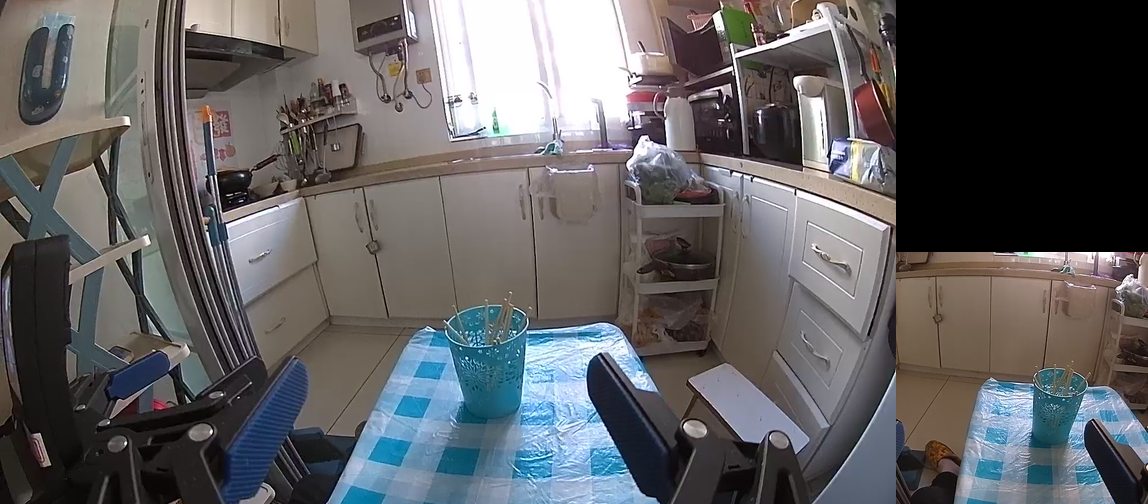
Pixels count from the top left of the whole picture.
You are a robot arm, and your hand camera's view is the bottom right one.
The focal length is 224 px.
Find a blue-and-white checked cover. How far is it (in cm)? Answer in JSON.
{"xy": [1045, 478], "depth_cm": 42.5}
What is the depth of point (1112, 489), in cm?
7.4
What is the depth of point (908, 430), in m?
1.12
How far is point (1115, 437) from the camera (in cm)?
52.5
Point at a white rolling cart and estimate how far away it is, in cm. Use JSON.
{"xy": [1132, 368], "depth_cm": 112.1}
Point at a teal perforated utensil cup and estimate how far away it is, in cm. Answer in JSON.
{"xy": [1058, 409], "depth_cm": 46.3}
